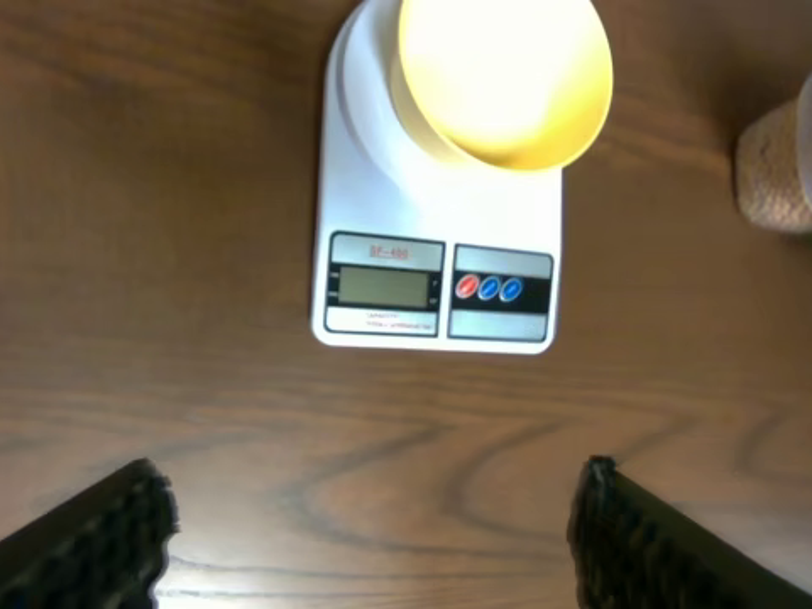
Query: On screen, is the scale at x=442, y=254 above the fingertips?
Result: yes
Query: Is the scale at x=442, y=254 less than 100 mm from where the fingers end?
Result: no
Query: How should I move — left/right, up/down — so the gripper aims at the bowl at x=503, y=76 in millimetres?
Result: 73 mm right; 52 mm up
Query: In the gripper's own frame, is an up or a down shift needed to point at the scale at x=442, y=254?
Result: down
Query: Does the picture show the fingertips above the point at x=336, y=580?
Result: yes
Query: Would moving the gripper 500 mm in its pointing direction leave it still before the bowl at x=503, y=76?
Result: no
